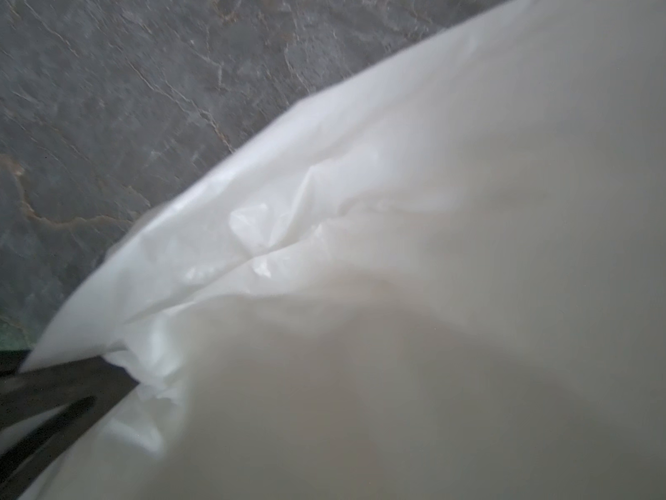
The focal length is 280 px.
Prompt: distance between pixel (38,206) and pixel (438,463) in millimetres? Answer in JSON.
Response: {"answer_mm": 253}

Prompt: Find the real distance, not the image one, between pixel (70,93) and pixel (190,43). In millimetres, please. Answer in JSON.
Response: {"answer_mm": 85}

Prompt: Out of pixel (58,69) and pixel (39,401), which one is the farther away? Answer in JSON.
Response: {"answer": "pixel (58,69)"}

Prompt: Let me know the depth of pixel (70,93). In millimetres, please. Answer in JSON.
Response: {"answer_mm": 187}

Prompt: Estimate the distance between the camera and pixel (190,43). In millimetres, please. Answer in JSON.
Response: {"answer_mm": 178}

Prompt: What's farther from the viewpoint: pixel (38,206) or pixel (438,463)? Answer in JSON.
Response: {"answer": "pixel (38,206)"}

Prompt: Distance of pixel (119,18) from the lens in millimetres? Answer in JSON.
Response: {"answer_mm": 187}

